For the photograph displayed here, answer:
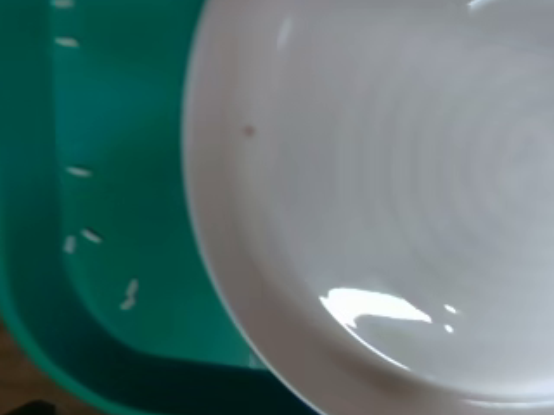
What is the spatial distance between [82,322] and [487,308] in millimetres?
123

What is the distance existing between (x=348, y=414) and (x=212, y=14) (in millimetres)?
112

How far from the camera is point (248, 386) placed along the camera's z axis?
178 millimetres

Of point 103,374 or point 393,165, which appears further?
point 103,374

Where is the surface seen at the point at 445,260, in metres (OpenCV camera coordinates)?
(0.049, 0.015, 0.157)

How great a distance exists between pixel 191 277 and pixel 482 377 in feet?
0.31

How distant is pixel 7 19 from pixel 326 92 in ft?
0.26

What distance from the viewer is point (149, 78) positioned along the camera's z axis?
153 mm

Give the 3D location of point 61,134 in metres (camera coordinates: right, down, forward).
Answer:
(-0.058, -0.020, 0.162)

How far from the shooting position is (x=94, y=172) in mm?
164

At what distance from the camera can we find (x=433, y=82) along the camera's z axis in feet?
0.46

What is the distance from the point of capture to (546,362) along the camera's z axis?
163mm

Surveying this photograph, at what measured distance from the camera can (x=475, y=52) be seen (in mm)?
137

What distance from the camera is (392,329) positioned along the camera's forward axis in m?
0.17

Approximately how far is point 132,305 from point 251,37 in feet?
0.30

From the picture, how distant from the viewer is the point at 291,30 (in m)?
0.14

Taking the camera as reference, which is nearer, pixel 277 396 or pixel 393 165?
pixel 393 165

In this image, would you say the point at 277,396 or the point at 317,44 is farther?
the point at 277,396

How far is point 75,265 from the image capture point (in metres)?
0.17

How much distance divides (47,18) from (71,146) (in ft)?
0.11

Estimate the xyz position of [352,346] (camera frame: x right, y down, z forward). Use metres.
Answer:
(0.023, 0.043, 0.168)
